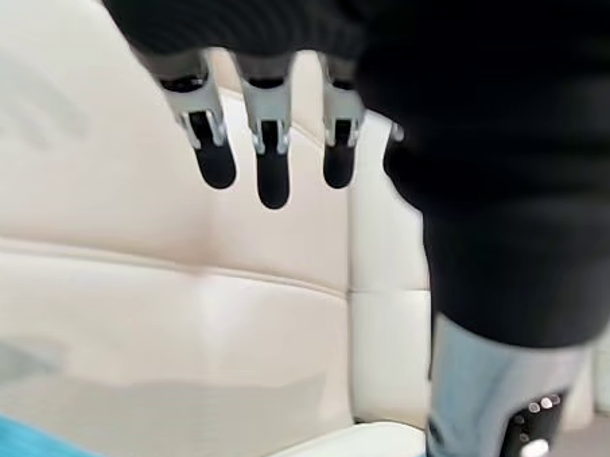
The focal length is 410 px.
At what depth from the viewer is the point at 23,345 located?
0.726 feet

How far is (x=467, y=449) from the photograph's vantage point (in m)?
0.070

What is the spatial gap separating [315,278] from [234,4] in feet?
1.490

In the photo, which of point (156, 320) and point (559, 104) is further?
point (156, 320)

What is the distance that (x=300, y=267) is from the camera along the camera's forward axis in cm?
47.9

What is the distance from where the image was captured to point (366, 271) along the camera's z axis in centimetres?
60.6

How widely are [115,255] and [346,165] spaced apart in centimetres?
18.3

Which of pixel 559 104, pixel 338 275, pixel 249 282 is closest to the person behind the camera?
pixel 559 104

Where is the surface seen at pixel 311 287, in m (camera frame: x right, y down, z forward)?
(0.008, 0.073, 0.495)

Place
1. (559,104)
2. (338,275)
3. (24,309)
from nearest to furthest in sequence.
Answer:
(559,104)
(24,309)
(338,275)

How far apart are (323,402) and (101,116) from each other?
15.12 inches

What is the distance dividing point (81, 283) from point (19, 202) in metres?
0.057

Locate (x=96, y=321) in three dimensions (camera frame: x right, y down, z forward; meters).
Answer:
(-0.134, 0.060, 0.260)

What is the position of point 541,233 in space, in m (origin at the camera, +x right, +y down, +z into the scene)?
(0.030, 0.001, 0.050)

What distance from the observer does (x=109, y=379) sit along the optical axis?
259 mm

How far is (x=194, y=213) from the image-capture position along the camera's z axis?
1.141 feet

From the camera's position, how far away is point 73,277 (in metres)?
0.253

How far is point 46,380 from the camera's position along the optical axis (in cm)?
22.7

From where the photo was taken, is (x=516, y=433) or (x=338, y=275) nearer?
(x=516, y=433)

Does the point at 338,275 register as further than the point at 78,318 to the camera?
Yes

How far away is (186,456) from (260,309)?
14.9 centimetres

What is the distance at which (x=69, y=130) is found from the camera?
10.53 inches

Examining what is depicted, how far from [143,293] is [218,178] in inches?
6.07
